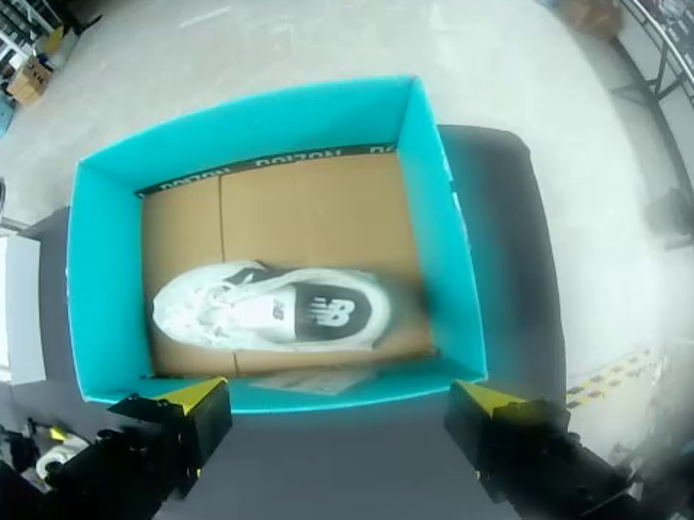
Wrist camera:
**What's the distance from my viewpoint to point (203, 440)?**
0.080 m or so.

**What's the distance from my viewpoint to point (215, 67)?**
0.446 m or so.

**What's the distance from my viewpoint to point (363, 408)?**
0.360 m or so.

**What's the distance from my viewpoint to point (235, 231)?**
0.391 m or so.

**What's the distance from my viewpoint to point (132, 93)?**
0.446 m or so.

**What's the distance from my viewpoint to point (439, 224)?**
0.286 m or so.

